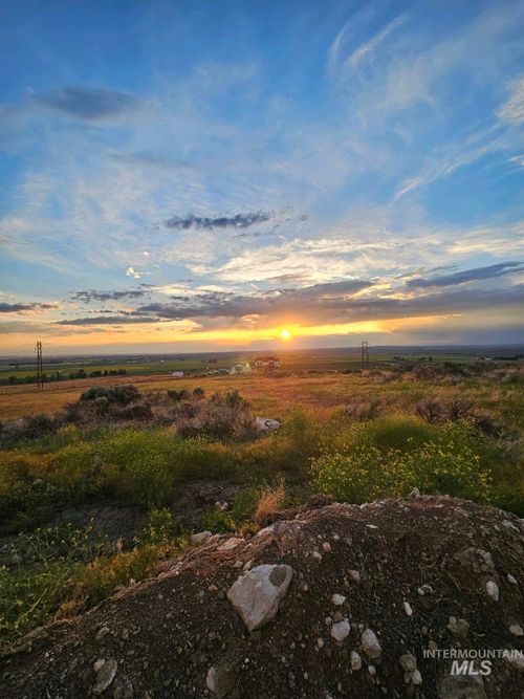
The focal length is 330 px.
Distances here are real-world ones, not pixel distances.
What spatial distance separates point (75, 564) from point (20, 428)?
46.9ft

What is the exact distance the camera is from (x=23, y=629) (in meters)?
3.43

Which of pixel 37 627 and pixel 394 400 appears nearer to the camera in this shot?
pixel 37 627

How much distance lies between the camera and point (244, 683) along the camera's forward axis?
8.21ft

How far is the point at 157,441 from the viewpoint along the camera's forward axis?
32.7 feet

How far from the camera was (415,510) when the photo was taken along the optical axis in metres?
4.25

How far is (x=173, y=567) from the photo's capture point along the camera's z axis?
398 centimetres

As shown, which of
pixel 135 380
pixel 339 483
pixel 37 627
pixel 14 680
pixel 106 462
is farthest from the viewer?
pixel 135 380

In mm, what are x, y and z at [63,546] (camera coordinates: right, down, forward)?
(-3505, 3477, 5895)

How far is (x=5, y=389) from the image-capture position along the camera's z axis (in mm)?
52531

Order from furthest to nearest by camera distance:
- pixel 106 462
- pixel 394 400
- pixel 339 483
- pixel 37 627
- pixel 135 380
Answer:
1. pixel 135 380
2. pixel 394 400
3. pixel 106 462
4. pixel 339 483
5. pixel 37 627

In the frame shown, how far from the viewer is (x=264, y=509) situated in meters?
5.68

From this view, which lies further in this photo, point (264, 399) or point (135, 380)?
point (135, 380)

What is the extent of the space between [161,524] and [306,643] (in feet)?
14.2

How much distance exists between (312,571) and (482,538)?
1996 millimetres

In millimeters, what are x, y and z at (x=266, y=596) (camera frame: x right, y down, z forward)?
(42, 2204, 2977)

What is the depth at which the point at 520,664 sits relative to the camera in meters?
2.60

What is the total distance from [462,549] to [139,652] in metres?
3.25

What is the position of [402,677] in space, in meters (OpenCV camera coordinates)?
(1.08, 2.51, 2.56)

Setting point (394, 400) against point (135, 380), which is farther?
point (135, 380)

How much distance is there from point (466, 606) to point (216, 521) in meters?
4.20

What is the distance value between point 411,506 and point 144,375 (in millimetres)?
77752

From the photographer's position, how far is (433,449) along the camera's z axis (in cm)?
697
